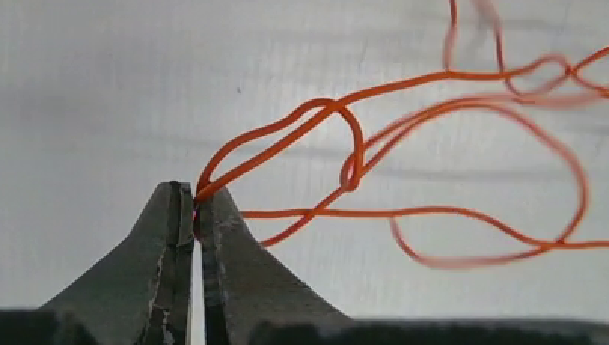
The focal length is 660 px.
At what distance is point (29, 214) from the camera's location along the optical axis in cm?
24.6

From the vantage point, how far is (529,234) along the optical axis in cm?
27.7

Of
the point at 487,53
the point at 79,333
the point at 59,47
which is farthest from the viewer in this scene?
the point at 487,53

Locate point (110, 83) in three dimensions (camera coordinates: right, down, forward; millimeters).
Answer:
(-74, -34, 241)

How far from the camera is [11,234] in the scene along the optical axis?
0.809 ft

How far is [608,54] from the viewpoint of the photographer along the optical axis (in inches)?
10.58

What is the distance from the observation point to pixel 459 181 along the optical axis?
26.9 cm

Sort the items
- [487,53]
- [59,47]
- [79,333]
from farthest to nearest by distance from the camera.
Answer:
[487,53], [59,47], [79,333]

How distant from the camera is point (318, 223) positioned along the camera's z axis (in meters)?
0.264

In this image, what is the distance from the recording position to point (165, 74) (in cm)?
24.4

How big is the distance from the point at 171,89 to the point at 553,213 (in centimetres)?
15.8

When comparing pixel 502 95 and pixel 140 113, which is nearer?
pixel 140 113

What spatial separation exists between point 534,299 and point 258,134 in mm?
129

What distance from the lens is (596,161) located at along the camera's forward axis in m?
0.276

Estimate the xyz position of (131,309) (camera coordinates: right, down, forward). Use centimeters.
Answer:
(-2.1, 1.6, 7.8)

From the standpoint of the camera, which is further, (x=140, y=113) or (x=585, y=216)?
(x=585, y=216)

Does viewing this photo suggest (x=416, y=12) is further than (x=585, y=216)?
No

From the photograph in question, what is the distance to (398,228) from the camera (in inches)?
10.58

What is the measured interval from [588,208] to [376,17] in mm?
114

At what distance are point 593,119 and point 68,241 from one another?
0.210 m

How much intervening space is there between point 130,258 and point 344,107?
0.169m

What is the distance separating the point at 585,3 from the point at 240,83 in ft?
0.444

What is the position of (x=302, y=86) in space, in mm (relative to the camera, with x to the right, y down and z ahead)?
(-2, -33, 252)
